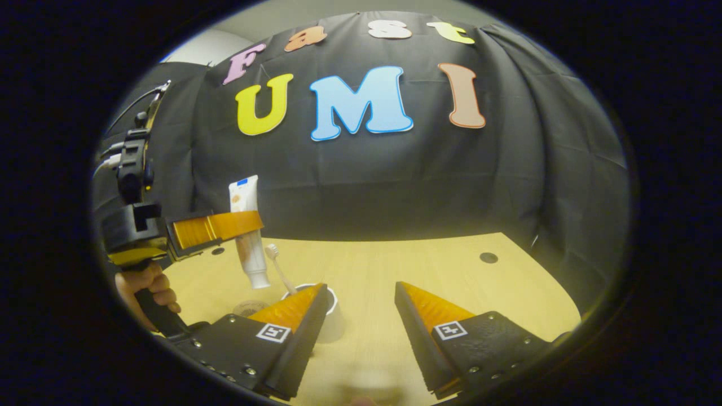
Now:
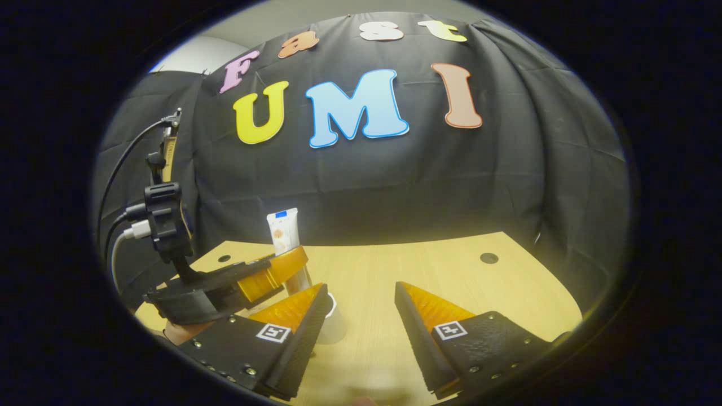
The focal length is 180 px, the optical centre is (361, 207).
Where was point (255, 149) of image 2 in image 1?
[255, 140]
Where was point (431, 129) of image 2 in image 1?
[435, 127]
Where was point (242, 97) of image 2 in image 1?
[245, 88]
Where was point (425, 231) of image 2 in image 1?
[424, 229]
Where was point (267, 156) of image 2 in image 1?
[266, 148]
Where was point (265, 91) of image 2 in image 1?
[269, 83]
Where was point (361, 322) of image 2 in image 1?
[359, 320]
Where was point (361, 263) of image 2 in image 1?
[359, 259]
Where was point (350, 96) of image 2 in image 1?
[354, 90]
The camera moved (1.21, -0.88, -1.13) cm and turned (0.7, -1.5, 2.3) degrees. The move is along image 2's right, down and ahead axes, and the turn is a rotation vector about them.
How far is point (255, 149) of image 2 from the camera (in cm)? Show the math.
Match in image 1: (255, 140)
Lens distortion: too large to triangulate
Estimated depth ≈ 64.1 cm
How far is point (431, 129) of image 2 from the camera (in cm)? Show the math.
Match in image 1: (435, 127)
Lens distortion: too large to triangulate
Estimated depth ≈ 50.2 cm
